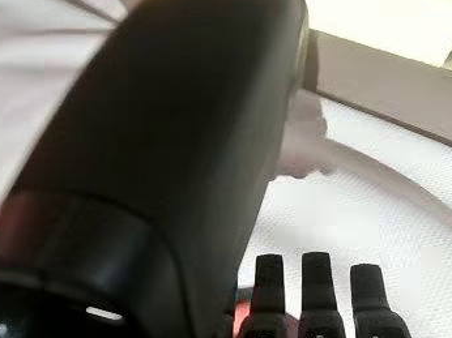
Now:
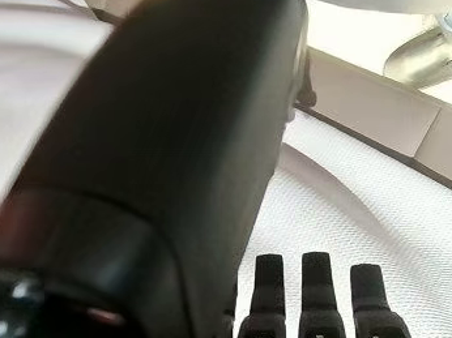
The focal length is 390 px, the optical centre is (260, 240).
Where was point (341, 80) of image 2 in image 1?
[409, 78]
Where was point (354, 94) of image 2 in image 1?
[426, 92]
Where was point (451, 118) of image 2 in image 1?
out of view
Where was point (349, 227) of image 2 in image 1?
[442, 238]
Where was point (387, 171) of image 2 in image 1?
out of view
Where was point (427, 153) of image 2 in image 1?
out of view
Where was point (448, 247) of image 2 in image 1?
out of view
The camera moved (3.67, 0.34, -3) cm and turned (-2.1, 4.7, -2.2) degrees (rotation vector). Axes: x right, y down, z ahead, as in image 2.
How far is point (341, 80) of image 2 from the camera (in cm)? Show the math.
In image 1: (409, 78)
Lens distortion: small
Corrected for the turn = (409, 78) rotated by (2.1, -4.7, 2.2) degrees = (382, 71)
Shift in x = 382 - 341 = 41 px
Pixels from centre = 382 - 260 = 122 px
Depth = (focal length * move right - pixels from centre * move ahead) / shift = (390 * 3.67 - 122 * (-3)) / 41 = (1431.3 - (-366)) / 41 = 1797.3 / 41 = 43.8 cm
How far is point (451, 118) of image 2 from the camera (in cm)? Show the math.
In image 1: out of view, so can't triangulate
Depth by eye ≈ 41.6 cm
